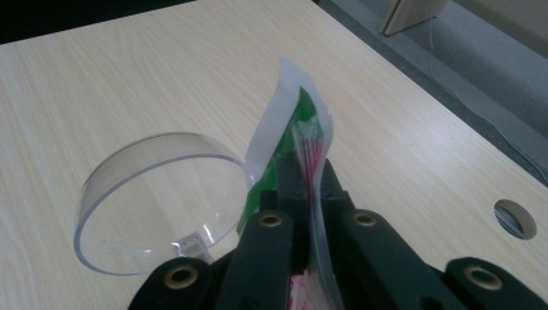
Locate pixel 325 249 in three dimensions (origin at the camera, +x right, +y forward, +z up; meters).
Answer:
(0.014, 0.075, -0.025)

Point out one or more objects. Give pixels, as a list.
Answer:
- clear round container [131,194]

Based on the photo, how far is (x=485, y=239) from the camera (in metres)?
0.307

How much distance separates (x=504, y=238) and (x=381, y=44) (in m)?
1.472

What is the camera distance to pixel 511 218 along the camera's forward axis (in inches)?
12.95

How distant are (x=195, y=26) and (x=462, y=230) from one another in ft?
1.473

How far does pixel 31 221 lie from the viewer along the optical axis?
0.828 ft

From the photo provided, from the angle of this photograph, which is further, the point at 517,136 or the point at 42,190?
the point at 517,136

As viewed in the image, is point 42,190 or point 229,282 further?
point 42,190

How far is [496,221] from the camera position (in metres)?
0.321

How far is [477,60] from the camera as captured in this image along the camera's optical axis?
5.298 feet

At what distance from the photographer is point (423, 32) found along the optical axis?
66.24 inches

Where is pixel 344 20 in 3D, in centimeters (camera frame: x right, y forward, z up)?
(41.6, 163.6, 79.0)

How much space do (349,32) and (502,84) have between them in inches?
60.74

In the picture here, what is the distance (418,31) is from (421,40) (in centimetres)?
8.4

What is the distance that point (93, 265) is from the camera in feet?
0.378

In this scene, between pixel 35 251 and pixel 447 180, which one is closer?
pixel 35 251

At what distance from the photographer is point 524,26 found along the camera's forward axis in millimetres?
1160
